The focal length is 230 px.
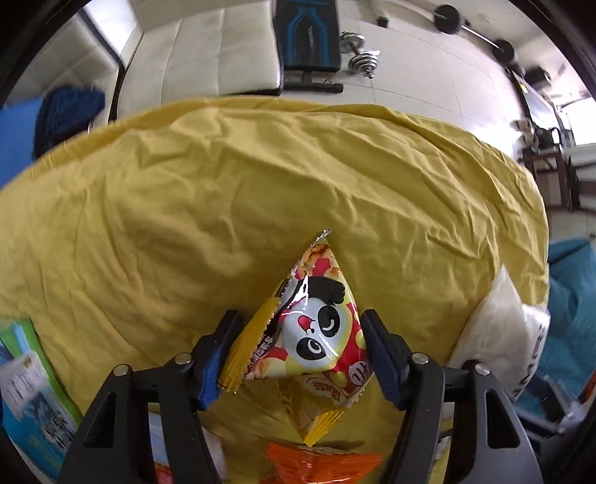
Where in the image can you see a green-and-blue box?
(34,402)

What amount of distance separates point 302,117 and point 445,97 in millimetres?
1331

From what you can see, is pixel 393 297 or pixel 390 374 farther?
pixel 393 297

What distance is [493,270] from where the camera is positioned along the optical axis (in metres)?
0.12

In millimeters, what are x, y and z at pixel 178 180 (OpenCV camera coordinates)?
(-63, -38, 102)

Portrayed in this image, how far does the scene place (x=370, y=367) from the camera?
0.277 ft

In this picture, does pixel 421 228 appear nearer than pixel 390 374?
No

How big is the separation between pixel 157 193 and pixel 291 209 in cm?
7.2

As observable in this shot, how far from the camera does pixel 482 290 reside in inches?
4.77

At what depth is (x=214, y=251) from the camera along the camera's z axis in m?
0.11

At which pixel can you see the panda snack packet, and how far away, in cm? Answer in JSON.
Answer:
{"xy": [317, 328], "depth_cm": 8.4}

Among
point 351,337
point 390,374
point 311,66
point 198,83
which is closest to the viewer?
point 390,374

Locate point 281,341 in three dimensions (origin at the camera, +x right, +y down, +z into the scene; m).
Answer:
(-0.007, 0.033, 0.079)

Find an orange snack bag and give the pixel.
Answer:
(324, 462)

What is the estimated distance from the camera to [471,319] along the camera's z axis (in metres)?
0.11

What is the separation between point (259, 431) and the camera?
0.13 meters

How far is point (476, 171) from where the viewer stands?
0.12 meters

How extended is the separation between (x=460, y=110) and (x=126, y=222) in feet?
4.85

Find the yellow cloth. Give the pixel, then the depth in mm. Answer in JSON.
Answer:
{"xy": [224, 194], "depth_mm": 106}

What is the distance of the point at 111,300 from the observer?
0.334 feet

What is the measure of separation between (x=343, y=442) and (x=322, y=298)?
0.470 feet
